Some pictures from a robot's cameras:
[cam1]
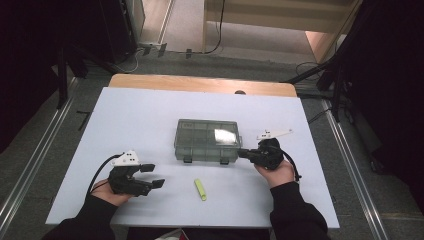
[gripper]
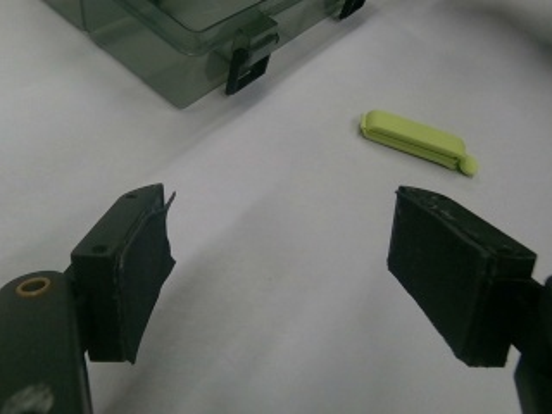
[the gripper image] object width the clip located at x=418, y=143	1.8 centimeters.
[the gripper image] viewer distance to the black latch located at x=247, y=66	16.7 centimeters.
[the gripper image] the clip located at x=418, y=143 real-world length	6.6 centimeters.
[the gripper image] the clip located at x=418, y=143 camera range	18.8 centimeters.
